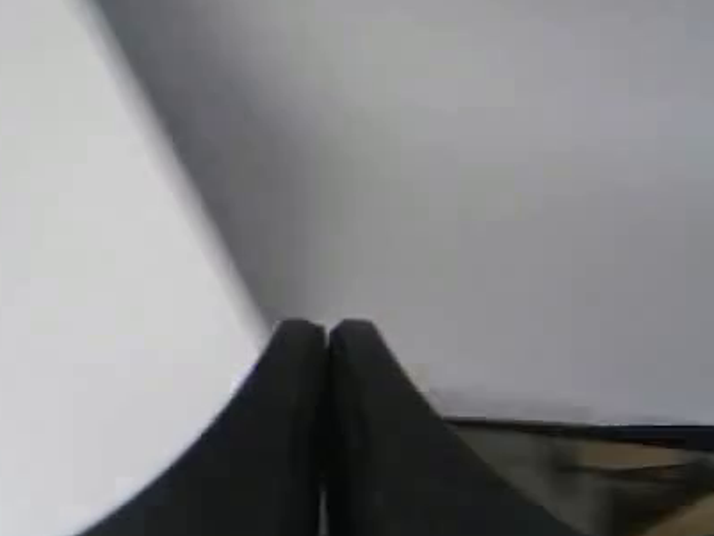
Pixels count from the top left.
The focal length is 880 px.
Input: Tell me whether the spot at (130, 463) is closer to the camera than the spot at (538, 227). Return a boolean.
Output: true
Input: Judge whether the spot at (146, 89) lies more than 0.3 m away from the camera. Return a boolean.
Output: true
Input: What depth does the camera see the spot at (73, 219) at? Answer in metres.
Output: 0.508 m
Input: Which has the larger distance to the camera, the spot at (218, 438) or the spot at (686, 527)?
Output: the spot at (686, 527)
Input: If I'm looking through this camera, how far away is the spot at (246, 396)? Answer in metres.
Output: 0.094 m
